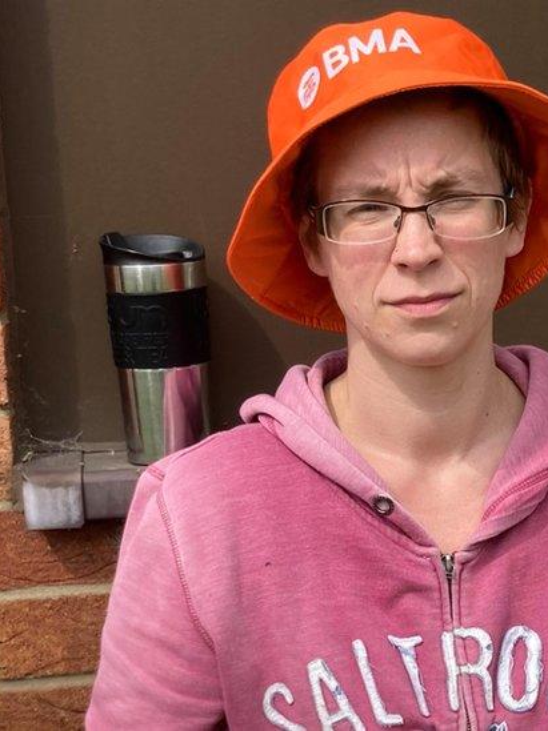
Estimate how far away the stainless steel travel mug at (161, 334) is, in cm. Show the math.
Endpoints: (150, 234), (173, 452)
Actual span ~ 34.9 cm
Span in the image = sqrt((173 - 150)**2 + (452 - 234)**2) = 219 px
Focal length ~ 1390 px
Depth = focal length * actual span / span in the image = 1390 * 34.9 / 219 = 221.5 cm
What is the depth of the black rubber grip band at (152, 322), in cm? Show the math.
Endpoints: (107, 326), (210, 326)
Actual span ~ 16.1 cm
Span in the image = 210 - 107 = 103 px
Depth = focal length * actual span / span in the image = 1390 * 16.1 / 103 = 217.3 cm
